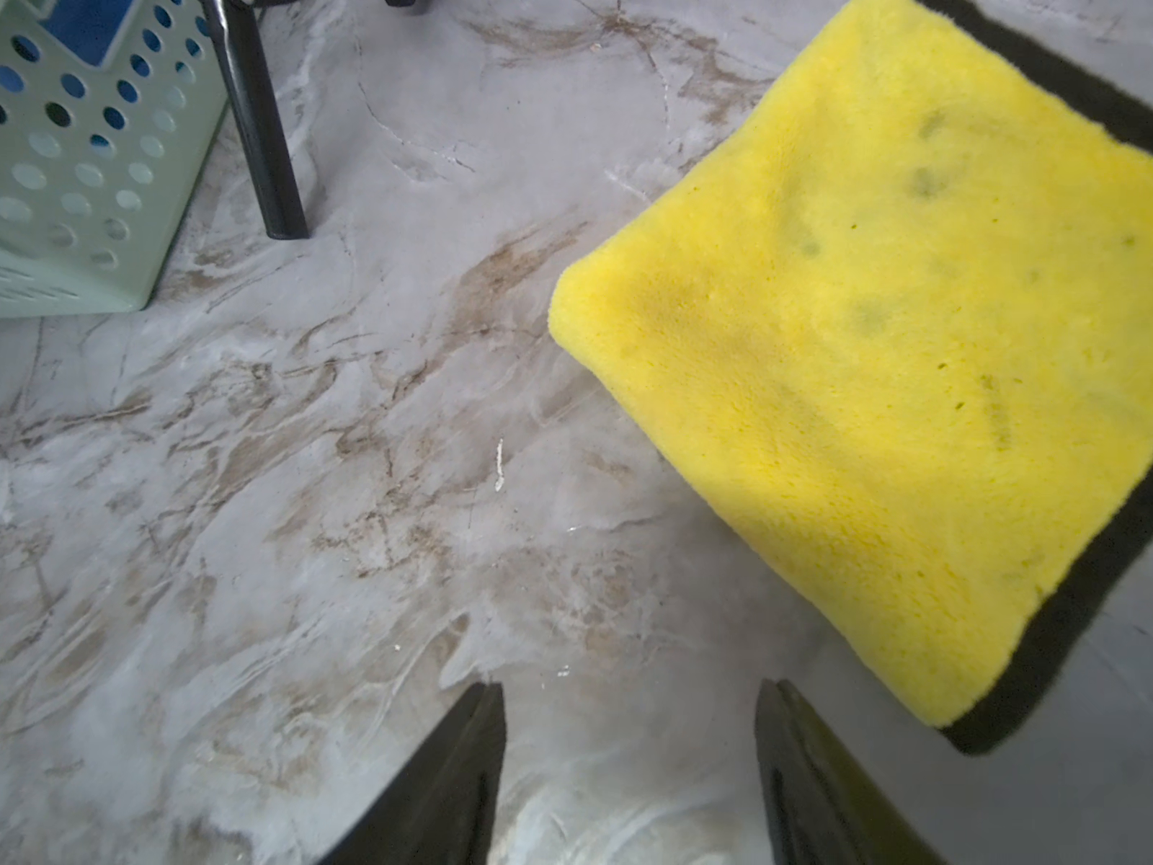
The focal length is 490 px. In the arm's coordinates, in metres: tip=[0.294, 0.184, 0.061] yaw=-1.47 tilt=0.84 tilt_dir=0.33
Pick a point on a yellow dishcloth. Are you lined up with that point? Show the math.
Yellow dishcloth: at (886, 358)
Going straight down, the gripper lands at: (675, 678)
Gap right in the image ≈ 0.063 m
Gap up in the image ≈ 0.079 m
Image right, in the arm's axes = (cos(yaw), sin(yaw)) = (cos(-1.47), sin(-1.47)) = (0.101, -0.995)
Image up, in the arm's axes = (-sin(yaw), cos(yaw)) = (0.995, 0.101)
Move = gap right × image right + gap up × image up = 0.063 × (0.101, -0.995) + 0.079 × (0.995, 0.101) = (0.085, -0.055) m
New position = tip + move = (0.294, 0.184) + (0.085, -0.055) = (0.379, 0.129) m
Length of the move = √(0.085² + (-0.055)²) = 0.101 m
Lined up (within 0.02 m)? 0.101 ≥ 0.02, so no
